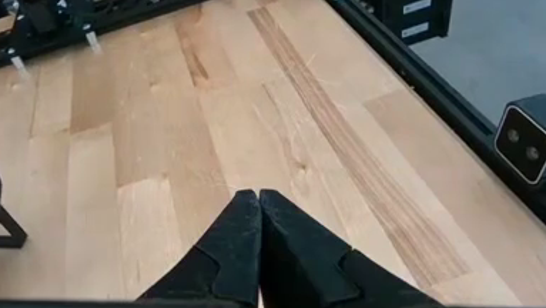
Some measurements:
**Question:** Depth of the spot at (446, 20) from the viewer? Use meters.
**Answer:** Its depth is about 0.766 m.

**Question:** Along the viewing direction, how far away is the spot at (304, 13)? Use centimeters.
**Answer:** About 57.2 cm from the camera.

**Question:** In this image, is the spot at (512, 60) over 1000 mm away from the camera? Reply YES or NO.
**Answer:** YES

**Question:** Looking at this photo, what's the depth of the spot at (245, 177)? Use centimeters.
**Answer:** About 39.0 cm from the camera.

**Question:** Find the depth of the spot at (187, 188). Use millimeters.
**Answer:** 389 mm, roughly.

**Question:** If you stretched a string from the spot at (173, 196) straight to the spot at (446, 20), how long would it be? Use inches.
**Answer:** They're about 22.8 in apart.

